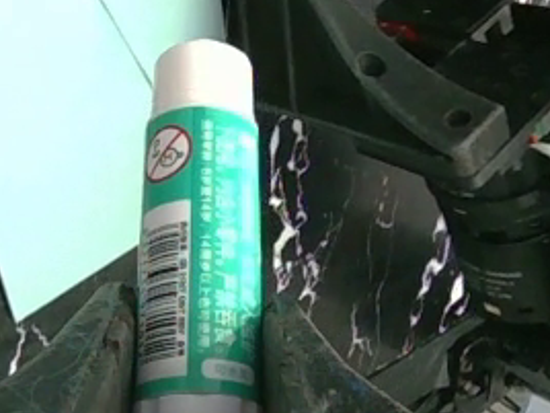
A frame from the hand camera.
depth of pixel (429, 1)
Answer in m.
0.345 meters
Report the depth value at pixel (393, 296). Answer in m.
0.487 meters
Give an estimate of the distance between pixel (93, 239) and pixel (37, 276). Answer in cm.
2.4 centimeters
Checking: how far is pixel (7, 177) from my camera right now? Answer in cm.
26.8 centimeters
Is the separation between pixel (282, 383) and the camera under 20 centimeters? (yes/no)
yes
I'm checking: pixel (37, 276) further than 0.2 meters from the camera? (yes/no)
yes
